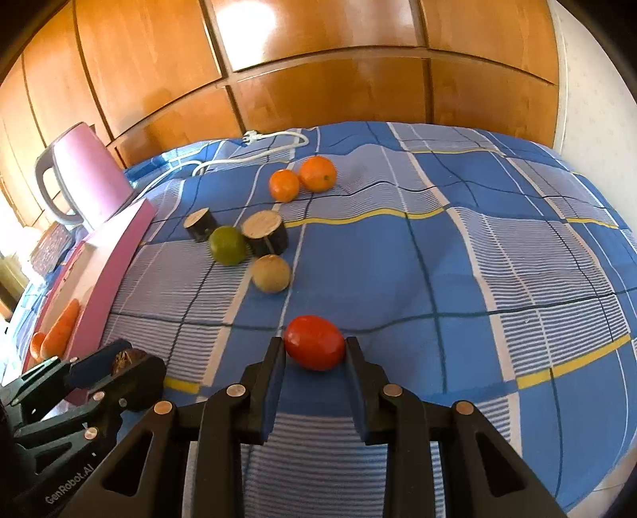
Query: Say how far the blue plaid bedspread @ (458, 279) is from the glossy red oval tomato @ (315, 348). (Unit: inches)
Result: 4.1
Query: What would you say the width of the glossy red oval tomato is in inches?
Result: 1.1
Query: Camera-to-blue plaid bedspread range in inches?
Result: 5.6
